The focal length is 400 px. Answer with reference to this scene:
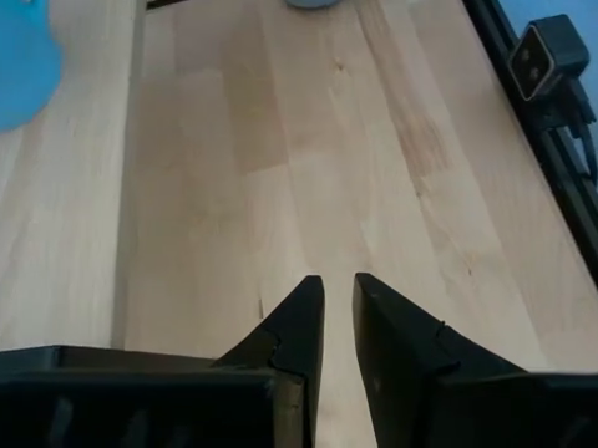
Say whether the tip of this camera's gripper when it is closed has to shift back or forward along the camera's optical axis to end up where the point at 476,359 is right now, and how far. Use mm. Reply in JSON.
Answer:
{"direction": "back", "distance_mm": 45}

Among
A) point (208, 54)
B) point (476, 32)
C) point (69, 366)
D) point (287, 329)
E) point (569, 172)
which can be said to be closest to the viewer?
point (287, 329)

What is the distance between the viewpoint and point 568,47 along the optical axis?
0.909ft

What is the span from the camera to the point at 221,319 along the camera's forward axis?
308mm

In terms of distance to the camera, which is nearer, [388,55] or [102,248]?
[102,248]

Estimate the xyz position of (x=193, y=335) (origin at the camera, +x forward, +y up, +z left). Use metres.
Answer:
(0.307, -0.085, 0.081)

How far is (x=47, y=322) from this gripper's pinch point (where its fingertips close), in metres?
0.13

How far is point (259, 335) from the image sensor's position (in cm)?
7.1

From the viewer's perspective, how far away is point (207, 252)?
33.0 cm

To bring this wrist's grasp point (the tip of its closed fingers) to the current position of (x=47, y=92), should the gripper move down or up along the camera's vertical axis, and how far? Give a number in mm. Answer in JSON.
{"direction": "up", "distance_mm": 92}

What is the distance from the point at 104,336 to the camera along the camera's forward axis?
163mm

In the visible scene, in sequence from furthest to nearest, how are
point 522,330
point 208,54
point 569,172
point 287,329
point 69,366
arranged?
1. point 208,54
2. point 569,172
3. point 522,330
4. point 69,366
5. point 287,329

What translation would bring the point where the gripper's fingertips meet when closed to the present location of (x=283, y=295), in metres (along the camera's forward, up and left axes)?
(0.197, -0.034, 0.021)

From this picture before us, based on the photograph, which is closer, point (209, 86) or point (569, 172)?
point (569, 172)

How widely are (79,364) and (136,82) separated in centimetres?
15.1

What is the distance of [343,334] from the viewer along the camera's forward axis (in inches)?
11.38

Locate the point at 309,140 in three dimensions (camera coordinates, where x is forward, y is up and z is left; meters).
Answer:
(0.352, 0.073, -0.009)

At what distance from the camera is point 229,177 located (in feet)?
1.16

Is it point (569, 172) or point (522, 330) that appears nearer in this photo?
point (522, 330)

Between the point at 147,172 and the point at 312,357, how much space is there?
0.34 m

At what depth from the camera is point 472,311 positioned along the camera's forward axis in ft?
0.92

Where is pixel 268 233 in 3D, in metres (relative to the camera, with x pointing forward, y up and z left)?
(0.327, -0.008, 0.025)

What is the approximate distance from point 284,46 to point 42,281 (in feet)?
1.02

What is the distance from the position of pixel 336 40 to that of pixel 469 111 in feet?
0.47

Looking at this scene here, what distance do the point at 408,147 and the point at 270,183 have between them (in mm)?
117

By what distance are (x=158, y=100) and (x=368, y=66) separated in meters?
0.20

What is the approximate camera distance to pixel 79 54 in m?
0.23
